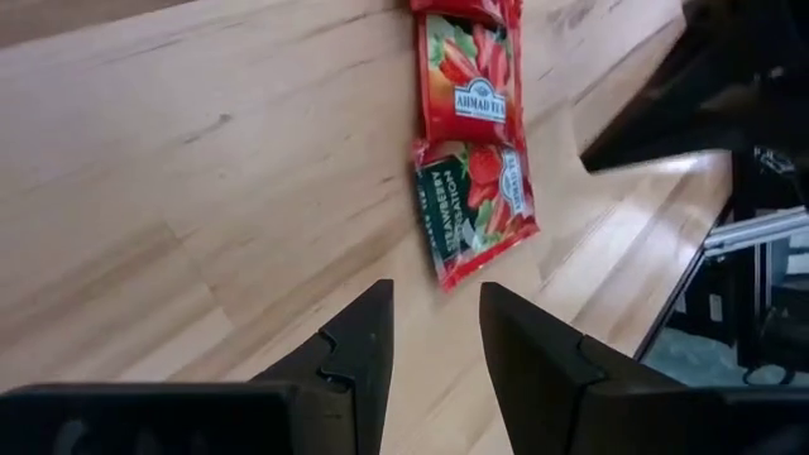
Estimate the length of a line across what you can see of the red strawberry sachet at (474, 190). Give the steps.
Real size ≈ 5.8 cm
Edges: (466, 143), (487, 262)
Size in pixels = sqrt((487 - 466)^2 + (262 - 143)^2) = 121 px
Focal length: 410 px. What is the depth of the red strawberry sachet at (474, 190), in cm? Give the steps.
Depth = focal length * real size / size in pixels = 410 * 5.8 / 121 = 19.7 cm
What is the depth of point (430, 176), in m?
0.166
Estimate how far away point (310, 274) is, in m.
0.143
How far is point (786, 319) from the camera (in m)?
0.550
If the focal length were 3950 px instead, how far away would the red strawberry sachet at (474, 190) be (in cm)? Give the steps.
Depth = focal length * real size / size in pixels = 3950 * 5.8 / 121 = 189.3 cm
